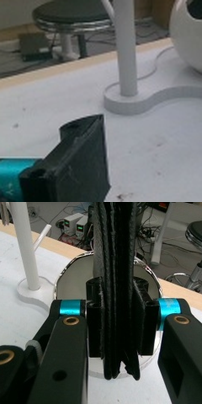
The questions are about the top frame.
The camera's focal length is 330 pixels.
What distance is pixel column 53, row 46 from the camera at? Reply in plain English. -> The camera is separated from pixel column 53, row 46 by 2304 mm.
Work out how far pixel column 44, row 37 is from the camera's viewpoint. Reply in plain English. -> The distance between the lens and pixel column 44, row 37 is 2439 mm.
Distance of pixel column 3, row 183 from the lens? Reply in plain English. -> From the viewpoint of this photo, pixel column 3, row 183 is 88 mm away.
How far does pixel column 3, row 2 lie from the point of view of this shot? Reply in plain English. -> Pixel column 3, row 2 lies at roughly 1861 mm from the camera.
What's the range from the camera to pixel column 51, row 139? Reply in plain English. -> Relative to the camera, pixel column 51, row 139 sits at a depth of 339 mm.
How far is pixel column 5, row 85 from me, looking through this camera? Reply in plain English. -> From the viewpoint of this photo, pixel column 5, row 85 is 458 mm away.
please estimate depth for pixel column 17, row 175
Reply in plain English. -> The range from the camera to pixel column 17, row 175 is 87 mm.
